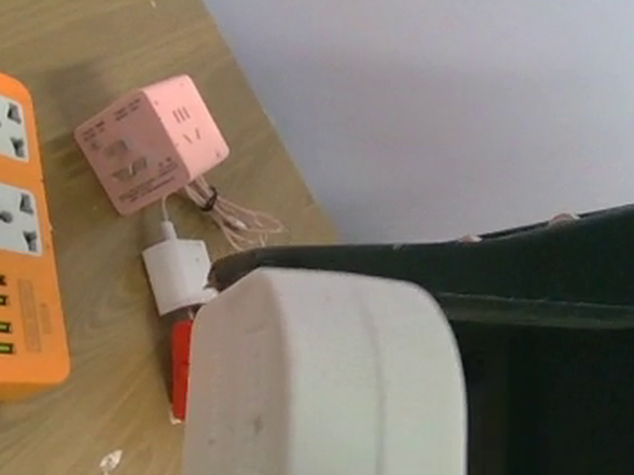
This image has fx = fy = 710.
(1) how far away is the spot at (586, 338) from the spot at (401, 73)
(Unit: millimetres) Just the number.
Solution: 592
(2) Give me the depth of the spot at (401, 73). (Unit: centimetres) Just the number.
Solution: 69.8
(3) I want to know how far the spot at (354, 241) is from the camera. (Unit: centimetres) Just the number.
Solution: 78.4
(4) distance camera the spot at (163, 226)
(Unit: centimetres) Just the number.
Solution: 44.7
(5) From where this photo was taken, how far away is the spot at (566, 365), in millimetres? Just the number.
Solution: 134
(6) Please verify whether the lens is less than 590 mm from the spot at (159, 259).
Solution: yes
